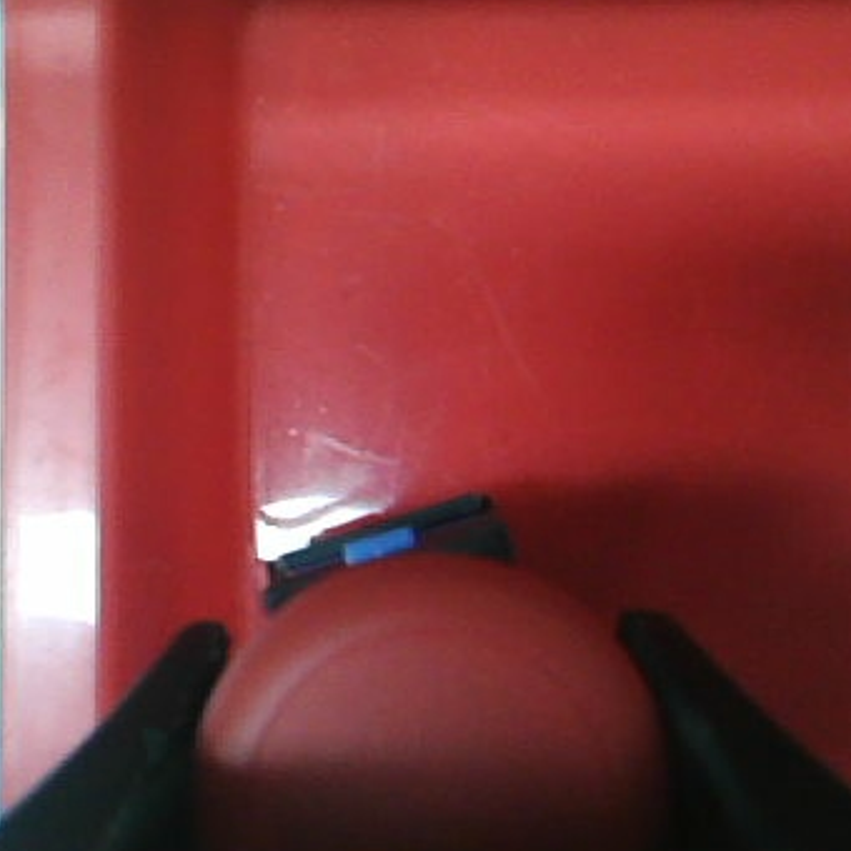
distance left right from fingers to the red button? -> Just about 0.2 cm left.
What's the left-right, up-down, front-back correction to get the jaws on the red tray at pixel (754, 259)? -> 4.4 cm right, 2.5 cm up and 7.3 cm forward.
Tell me how far into the scene the red button sits, measured from the camera. -> About 9.1 cm from the camera.
